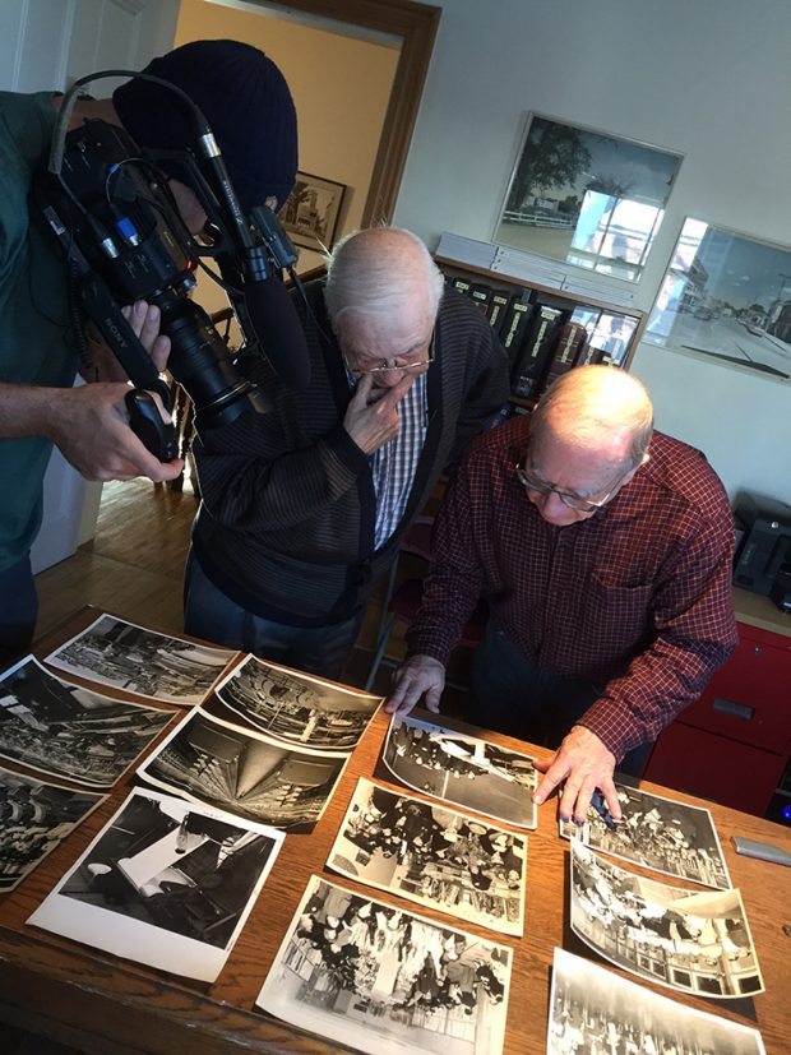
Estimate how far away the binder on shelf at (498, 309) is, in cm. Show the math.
Edge pixels: (508, 290), (496, 332)
True size ≈ 14.6 cm
Apparent size = √((508 - 496)² + (332 - 290)²) = 44 px
Focal length ≈ 780 px
Distance from the camera = focal length · true size / apparent size = 780 · 14.6 / 44 = 258.8 cm
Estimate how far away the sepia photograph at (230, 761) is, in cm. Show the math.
Edge pixels: (157, 747), (329, 801)
True size ≈ 22.6 cm
Apparent size = √((329 - 157)² + (801 - 747)²) = 180 px
Distance from the camera = focal length · true size / apparent size = 780 · 22.6 / 180 = 97.9 cm
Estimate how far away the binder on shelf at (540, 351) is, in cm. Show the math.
Edge pixels: (554, 307), (520, 399)
True size ≈ 33.1 cm
Apparent size = √((554 - 520)² + (399 - 307)²) = 98 px
Distance from the camera = focal length · true size / apparent size = 780 · 33.1 / 98 = 263.4 cm
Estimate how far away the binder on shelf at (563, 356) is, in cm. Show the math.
Edge pixels: (569, 322), (545, 390)
True size ≈ 24.2 cm
Apparent size = √((569 - 545)² + (390 - 322)²) = 72 px
Distance from the camera = focal length · true size / apparent size = 780 · 24.2 / 72 = 262.2 cm
